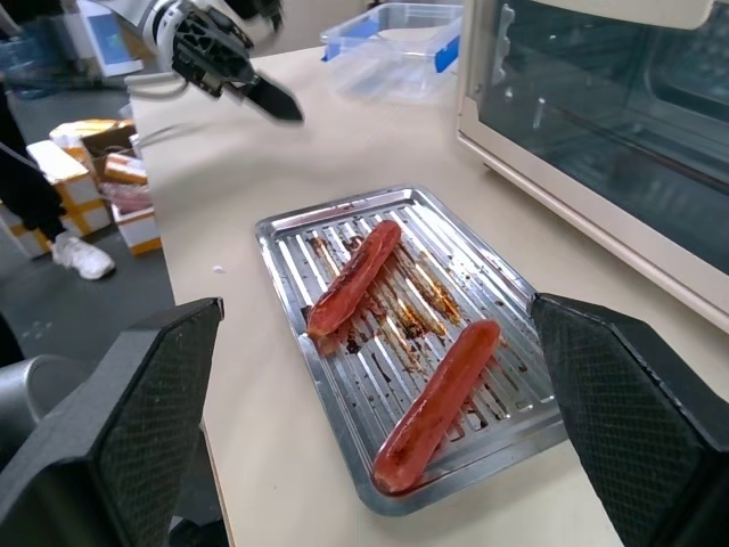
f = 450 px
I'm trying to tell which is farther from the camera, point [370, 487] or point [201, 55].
From the camera's viewpoint, the farther of point [370, 487] and point [201, 55] is point [201, 55].
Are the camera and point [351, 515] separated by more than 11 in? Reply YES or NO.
NO
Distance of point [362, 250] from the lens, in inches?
The distance between the lens and point [362, 250] is 12.2 in.
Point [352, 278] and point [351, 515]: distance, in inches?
Between point [352, 278] and point [351, 515], the distance is 5.5 in.
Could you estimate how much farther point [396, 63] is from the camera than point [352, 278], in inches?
From the viewpoint, point [396, 63] is farther than point [352, 278] by approximately 11.0 in.
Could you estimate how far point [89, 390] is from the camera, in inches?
From the lens, point [89, 390] is about 2.5 in away.
